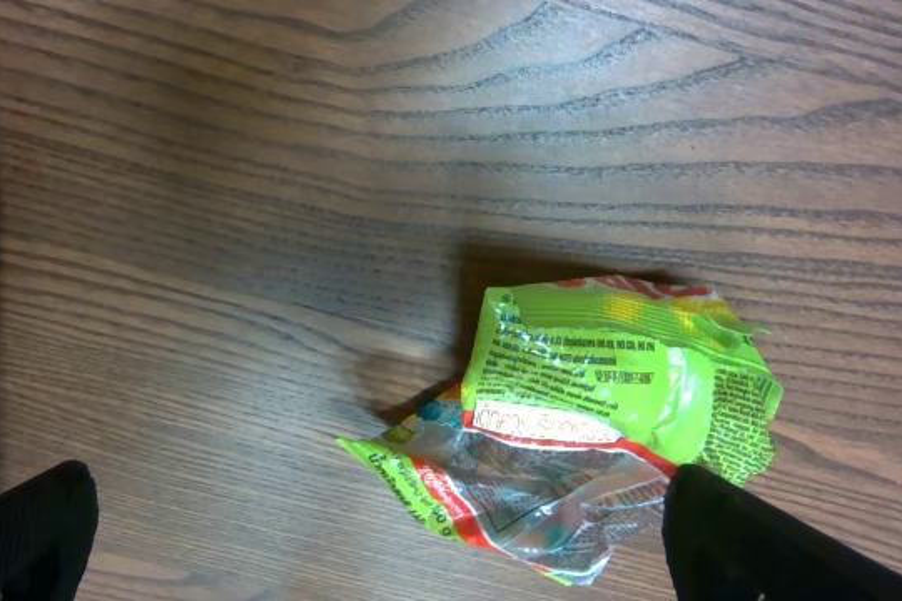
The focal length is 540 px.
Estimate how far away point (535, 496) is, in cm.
19.9
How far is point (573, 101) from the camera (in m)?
0.178
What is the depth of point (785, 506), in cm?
23.9
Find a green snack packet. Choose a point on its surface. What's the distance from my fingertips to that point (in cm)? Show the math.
Where the fingertips would meet: at (367, 494), depth ~ 9.5 cm
Green snack packet: at (605, 416), depth ~ 16.8 cm
Forward = object depth - fingertip depth = 16.8 - 9.5 = 7.3 cm
Right of the fingertips ~ 7.3 cm
Down from the fingertips ~ 0.2 cm
Straight-line distance = sqrt(forward**2 + right**2 + down**2) = sqrt(7.3**2 + 7.3**2 + 0.2**2) = 10.3 cm
